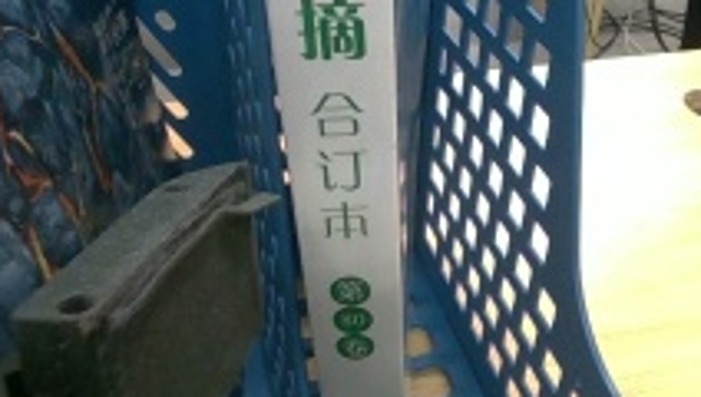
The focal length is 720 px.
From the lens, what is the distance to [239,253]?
9.6 centimetres

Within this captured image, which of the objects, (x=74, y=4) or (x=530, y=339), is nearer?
(x=74, y=4)

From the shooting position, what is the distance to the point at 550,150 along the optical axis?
0.207m

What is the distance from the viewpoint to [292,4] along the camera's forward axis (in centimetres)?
9.3

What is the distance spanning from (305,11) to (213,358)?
4.5 centimetres

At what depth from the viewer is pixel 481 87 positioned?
25.2cm

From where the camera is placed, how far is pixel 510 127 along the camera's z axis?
23.3 centimetres

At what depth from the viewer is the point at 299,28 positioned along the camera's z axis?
95 millimetres

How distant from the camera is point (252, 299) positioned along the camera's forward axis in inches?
3.97

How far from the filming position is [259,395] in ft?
0.982

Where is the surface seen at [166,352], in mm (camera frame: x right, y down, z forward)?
(-18, 16, 79)

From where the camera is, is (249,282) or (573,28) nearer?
(249,282)

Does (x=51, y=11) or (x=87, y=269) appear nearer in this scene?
(x=87, y=269)

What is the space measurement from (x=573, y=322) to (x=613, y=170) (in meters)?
0.250

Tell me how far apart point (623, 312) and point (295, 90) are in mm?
286

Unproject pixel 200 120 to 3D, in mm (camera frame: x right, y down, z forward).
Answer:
(-59, -32, 299)

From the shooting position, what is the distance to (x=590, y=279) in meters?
0.357

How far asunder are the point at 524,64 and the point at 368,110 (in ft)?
0.418

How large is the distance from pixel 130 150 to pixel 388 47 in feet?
0.536

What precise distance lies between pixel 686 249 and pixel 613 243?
1.61 inches

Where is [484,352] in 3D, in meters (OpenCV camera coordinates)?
(0.055, 0.062, 0.288)

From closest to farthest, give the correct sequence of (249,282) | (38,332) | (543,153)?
(38,332) → (249,282) → (543,153)

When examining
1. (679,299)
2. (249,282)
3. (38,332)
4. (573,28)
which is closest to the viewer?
(38,332)
